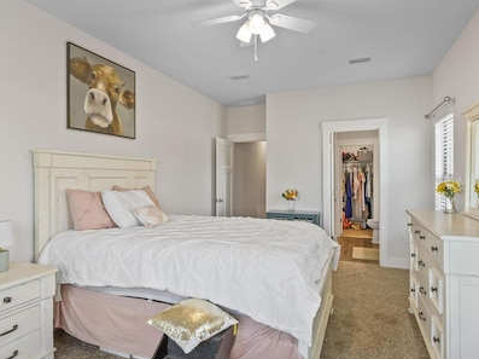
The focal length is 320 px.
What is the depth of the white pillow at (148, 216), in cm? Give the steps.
Edge pixels: (134, 216), (167, 216)
Real size ~ 31.5 cm
Size in pixels = 167 - 134 = 33 px
Distance from the camera = focal length * real size / size in pixels = 320 * 31.5 / 33 = 305.5 cm
